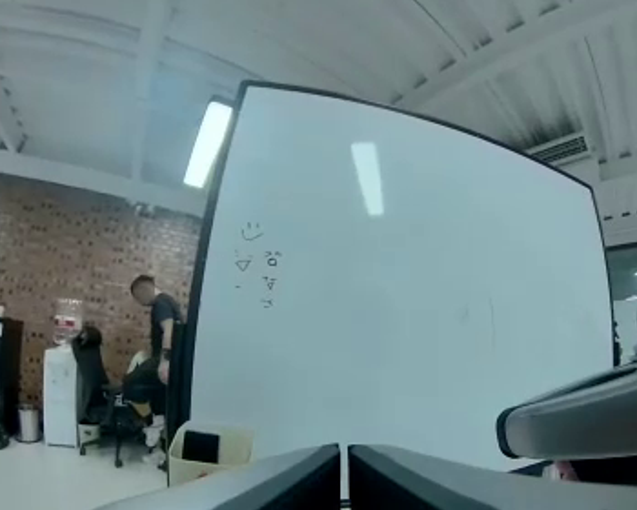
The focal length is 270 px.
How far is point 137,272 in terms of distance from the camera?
2678mm

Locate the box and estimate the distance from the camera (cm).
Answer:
[208,448], 31.7 cm

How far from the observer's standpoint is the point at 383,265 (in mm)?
526

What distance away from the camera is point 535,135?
1970 mm

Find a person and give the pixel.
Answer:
[155,345]

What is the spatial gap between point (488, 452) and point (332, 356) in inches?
16.60

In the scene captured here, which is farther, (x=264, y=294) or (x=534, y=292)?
(x=534, y=292)

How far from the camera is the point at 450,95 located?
173.5cm

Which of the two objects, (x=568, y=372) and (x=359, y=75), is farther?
(x=359, y=75)

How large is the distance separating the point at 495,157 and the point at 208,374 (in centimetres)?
87.1

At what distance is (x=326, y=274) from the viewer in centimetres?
50.6

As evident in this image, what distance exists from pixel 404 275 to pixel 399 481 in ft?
1.611

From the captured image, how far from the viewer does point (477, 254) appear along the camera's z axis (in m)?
0.568

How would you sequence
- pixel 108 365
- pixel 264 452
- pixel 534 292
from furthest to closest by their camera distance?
1. pixel 108 365
2. pixel 534 292
3. pixel 264 452

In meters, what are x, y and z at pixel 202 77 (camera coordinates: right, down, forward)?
(-0.878, -1.358, 1.913)

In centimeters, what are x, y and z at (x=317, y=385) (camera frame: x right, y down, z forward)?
(-0.5, 22.4, 44.0)

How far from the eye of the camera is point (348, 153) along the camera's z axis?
0.597 meters

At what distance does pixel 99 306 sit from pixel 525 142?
14.144ft

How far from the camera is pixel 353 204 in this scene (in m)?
0.558
